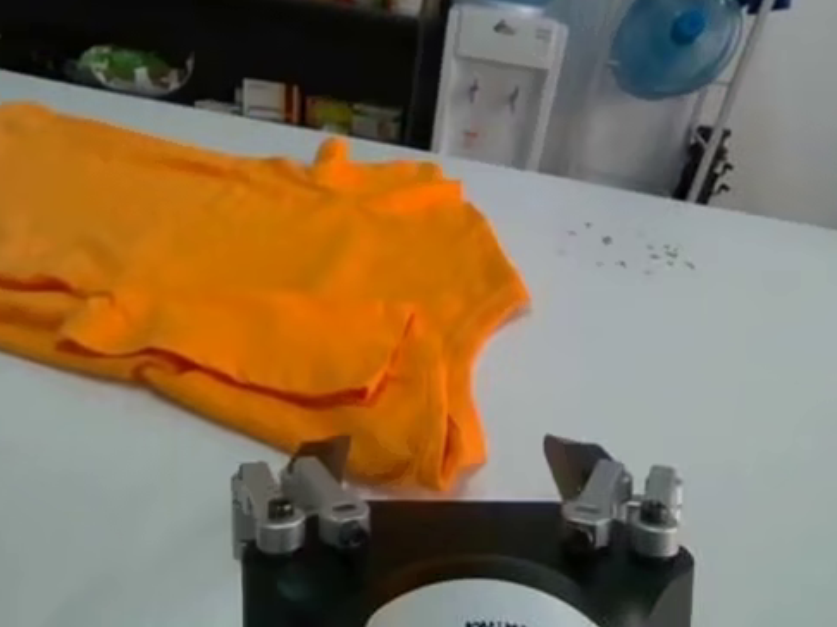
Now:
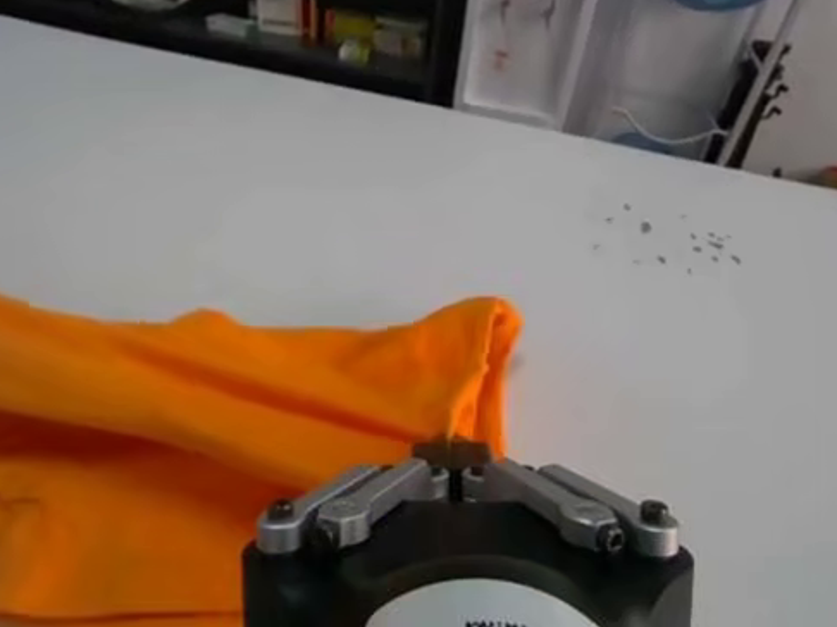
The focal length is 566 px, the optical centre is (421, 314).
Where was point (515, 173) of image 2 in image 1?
[486, 198]
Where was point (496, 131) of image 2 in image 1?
[468, 168]
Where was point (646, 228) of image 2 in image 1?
[608, 240]
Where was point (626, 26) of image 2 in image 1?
[583, 113]
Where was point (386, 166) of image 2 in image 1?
hidden
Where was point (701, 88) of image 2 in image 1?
[655, 169]
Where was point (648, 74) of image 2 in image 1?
[606, 156]
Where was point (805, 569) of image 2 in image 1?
[771, 496]
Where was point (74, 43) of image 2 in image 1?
[75, 93]
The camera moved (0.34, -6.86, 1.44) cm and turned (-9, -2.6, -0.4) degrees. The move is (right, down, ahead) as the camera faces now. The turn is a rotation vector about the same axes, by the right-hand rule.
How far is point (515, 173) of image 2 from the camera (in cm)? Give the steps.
Same point in image 1: (486, 198)
Lens distortion: small
Without the rotation = (486, 198) rotated by (9, 2.6, 0.4) degrees = (517, 101)
Shift in y = 101 - 173 = -72 px
Pixels from centre = 101 - 314 = -213 px
Depth = (focal length * move down - pixels from centre * move ahead) / shift = (566 * (-6.86) - (-213) * 1.44) / (-72) = (-3882.76 - (-306.72)) / (-72) = -3576.04 / (-72) = 49.7 cm
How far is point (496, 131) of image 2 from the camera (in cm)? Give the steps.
Same point in image 1: (468, 168)
Lens distortion: small
Without the rotation = (468, 168) rotated by (9, 2.6, 0.4) degrees = (499, 68)
Shift in y = 68 - 131 = -63 px
Pixels from centre = 68 - 314 = -246 px
Depth = (focal length * move down - pixels from centre * move ahead) / shift = (566 * (-6.86) - (-246) * 1.44) / (-63) = (-3882.76 - (-354.24)) / (-63) = -3528.52 / (-63) = 56.0 cm
